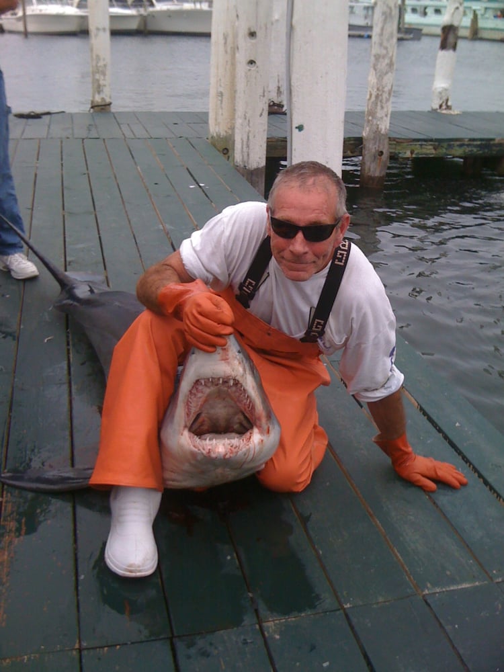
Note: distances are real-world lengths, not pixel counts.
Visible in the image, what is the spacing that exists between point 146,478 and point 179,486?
139 mm

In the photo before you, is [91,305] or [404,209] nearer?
[91,305]

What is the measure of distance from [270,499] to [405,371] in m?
1.24

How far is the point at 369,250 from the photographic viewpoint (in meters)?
7.03

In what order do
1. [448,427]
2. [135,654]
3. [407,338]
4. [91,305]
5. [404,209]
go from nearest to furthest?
[135,654], [448,427], [91,305], [407,338], [404,209]

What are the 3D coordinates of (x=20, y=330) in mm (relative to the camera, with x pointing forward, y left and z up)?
(3316, 1178, 29)

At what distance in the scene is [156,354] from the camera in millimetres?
2070

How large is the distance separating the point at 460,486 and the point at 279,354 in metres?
0.82

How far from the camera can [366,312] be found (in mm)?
2094

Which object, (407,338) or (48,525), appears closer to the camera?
(48,525)

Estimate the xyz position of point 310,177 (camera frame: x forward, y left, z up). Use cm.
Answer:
(201, -18, 49)

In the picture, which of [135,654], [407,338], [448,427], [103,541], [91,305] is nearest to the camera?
[135,654]

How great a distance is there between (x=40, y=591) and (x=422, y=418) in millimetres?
1683

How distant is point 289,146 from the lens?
13.1 feet

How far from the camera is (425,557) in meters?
2.07

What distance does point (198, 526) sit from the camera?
6.91 ft

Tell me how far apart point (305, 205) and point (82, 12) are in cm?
4532

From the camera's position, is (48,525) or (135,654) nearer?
(135,654)

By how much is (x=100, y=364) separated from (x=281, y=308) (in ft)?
3.77

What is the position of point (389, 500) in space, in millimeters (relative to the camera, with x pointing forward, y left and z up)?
(2303, -486, -583)

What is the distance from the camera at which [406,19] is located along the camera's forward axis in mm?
64250

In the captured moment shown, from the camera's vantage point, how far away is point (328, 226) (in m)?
2.00

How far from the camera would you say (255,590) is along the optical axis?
190cm
